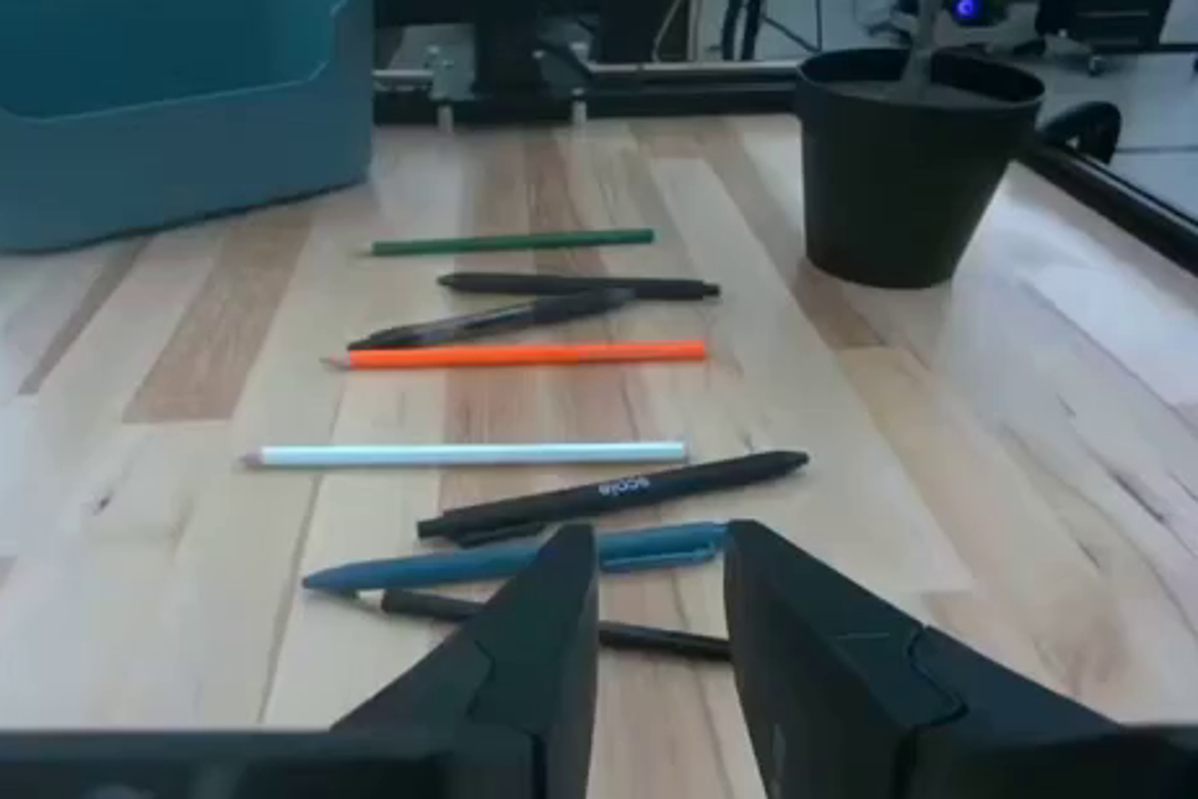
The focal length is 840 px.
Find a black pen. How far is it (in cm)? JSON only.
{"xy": [618, 496], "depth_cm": 30.0}
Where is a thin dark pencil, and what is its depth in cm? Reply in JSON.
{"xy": [662, 642], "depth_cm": 25.0}
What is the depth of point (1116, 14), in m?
3.960
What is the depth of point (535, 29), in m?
0.657
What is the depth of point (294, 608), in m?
0.265
